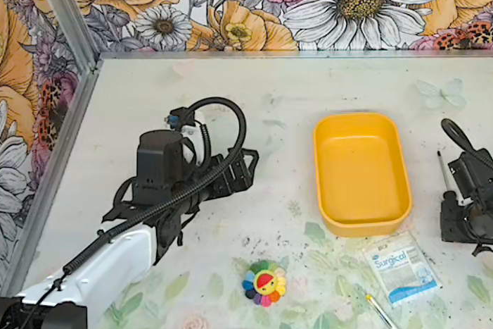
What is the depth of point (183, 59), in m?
1.246
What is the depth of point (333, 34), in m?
1.243
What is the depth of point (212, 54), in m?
1.270
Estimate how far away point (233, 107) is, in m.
0.744
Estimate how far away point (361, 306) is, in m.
0.870
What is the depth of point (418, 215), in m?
0.981
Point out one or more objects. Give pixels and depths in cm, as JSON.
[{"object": "colourful round fidget toy", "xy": [264, 283], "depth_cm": 88.1}, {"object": "blue white sachet packet", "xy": [404, 275], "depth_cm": 90.5}]
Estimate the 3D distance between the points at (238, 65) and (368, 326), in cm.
64.6
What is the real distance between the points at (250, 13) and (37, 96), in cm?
46.6
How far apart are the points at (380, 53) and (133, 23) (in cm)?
57.8
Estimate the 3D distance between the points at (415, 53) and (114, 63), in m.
0.712
